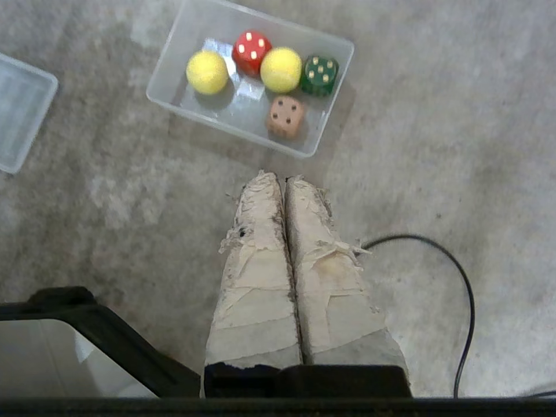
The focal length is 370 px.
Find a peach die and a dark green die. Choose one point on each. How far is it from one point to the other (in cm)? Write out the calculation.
Peach die: at (286, 117), depth ≈ 55.0 cm
Dark green die: at (319, 76), depth ≈ 55.0 cm
Gap in the image plane ≈ 7.9 cm
Depth gap = 55.0 - 55.0 = 0.0 cm
Distance = sqrt(gap in the image plane^2 + depth gap^2) = sqrt(7.9^2 + 0.0^2) = 7.9 cm
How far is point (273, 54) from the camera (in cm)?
55.3
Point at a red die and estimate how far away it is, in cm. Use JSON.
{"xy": [252, 52], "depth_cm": 56.1}
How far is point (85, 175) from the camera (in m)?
0.628
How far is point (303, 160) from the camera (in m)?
0.597
